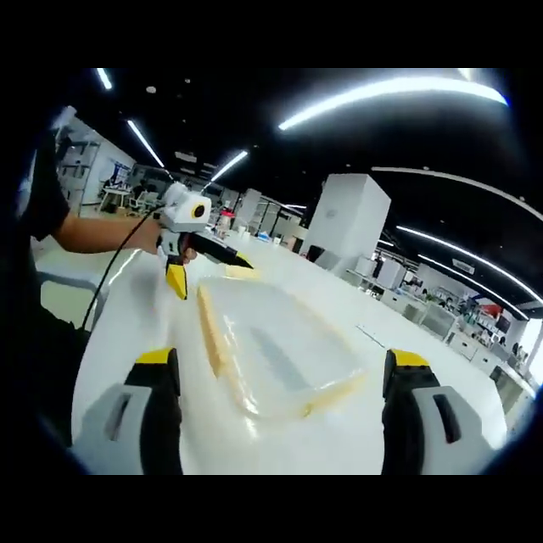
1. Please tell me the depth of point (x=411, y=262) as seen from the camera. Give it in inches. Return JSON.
{"value_in": 203.5}
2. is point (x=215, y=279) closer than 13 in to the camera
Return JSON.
{"value": true}
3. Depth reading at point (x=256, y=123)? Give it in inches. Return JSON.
{"value_in": 92.1}
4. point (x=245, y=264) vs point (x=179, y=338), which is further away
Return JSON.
{"value": "point (x=245, y=264)"}
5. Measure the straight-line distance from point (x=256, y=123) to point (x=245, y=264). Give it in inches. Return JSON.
{"value_in": 133.8}
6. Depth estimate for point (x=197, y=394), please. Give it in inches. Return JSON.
{"value_in": 5.2}
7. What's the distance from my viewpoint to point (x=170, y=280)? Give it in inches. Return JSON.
{"value_in": 7.5}
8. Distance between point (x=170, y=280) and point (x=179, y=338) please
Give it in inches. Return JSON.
{"value_in": 3.0}
